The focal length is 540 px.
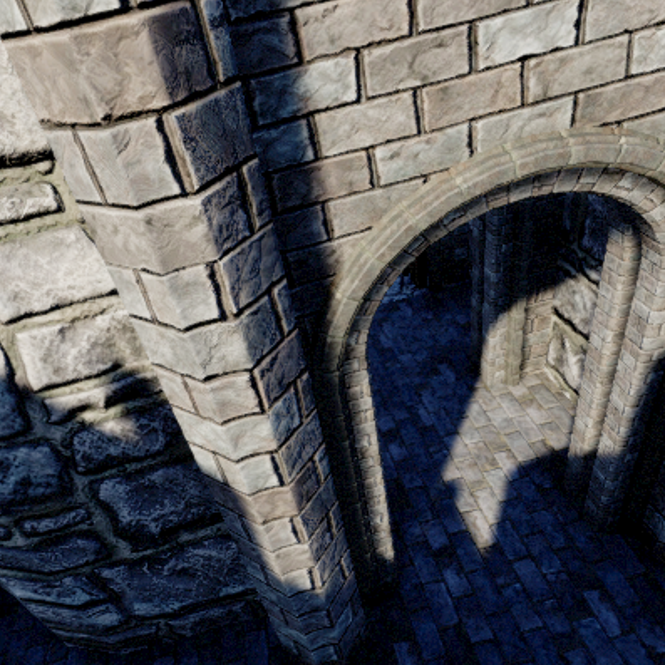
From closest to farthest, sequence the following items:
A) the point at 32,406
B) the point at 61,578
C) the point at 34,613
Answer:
the point at 32,406
the point at 61,578
the point at 34,613

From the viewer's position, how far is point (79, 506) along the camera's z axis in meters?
3.12

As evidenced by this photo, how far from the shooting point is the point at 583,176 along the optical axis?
2.63 m

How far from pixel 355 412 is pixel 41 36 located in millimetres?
2266

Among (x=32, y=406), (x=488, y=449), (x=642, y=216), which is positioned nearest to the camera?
(x=32, y=406)

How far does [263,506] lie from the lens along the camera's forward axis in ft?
8.53

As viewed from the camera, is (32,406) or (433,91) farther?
(32,406)

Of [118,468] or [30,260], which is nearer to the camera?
[30,260]

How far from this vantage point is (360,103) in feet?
7.34

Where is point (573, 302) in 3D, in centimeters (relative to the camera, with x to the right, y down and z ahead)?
(226, -26, 525)

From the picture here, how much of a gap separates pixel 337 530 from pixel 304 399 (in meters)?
1.07

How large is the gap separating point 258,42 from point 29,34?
81 centimetres

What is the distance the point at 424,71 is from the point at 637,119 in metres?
1.04

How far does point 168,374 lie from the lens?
224cm

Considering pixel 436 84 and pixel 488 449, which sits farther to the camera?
pixel 488 449

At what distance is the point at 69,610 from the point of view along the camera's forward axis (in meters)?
3.71

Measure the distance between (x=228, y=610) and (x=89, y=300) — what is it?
287 centimetres

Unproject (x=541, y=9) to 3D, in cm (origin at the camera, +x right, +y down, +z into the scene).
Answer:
(79, -122, 222)

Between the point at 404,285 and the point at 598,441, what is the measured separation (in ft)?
13.8

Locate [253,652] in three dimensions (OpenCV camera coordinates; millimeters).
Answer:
(-623, 2522, 3969)

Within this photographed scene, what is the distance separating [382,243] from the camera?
2493 millimetres

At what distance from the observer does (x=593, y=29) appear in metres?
2.30

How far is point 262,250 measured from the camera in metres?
2.05
